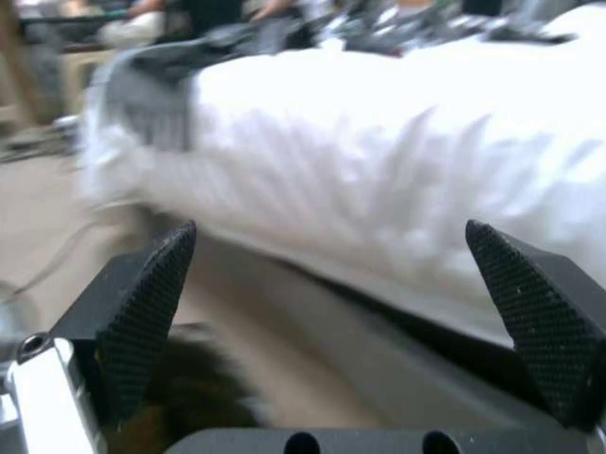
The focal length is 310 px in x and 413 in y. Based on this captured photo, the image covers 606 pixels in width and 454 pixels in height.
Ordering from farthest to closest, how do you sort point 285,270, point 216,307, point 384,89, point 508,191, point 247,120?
point 216,307 → point 285,270 → point 247,120 → point 384,89 → point 508,191

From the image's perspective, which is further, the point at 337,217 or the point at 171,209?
the point at 171,209

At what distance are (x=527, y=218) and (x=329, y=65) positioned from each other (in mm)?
387

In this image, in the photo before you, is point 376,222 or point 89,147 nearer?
point 376,222

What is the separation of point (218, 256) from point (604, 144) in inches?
36.27

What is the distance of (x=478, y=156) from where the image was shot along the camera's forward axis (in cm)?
43.4

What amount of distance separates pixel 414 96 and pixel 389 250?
0.194 meters

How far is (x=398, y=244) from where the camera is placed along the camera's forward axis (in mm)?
518

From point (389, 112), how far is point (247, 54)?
0.443m

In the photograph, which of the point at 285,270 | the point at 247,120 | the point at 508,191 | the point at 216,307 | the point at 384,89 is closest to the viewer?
the point at 508,191

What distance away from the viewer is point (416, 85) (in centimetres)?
50.5

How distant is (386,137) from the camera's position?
1.610 feet

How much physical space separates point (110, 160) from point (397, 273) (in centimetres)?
81.8

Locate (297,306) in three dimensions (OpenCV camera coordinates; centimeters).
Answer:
(-1.3, 16.2, 82.4)

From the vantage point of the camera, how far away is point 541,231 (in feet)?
1.290

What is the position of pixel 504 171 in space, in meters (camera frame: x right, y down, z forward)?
(0.276, -0.056, 0.417)

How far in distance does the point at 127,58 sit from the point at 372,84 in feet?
2.073

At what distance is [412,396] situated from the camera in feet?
2.016

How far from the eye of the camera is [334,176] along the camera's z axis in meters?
0.542

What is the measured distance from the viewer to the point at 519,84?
44.8 cm

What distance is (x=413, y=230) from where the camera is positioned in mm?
498

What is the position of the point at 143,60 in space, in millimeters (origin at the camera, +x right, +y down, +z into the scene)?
(-397, -310, 765)

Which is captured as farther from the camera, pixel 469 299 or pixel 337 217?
pixel 337 217
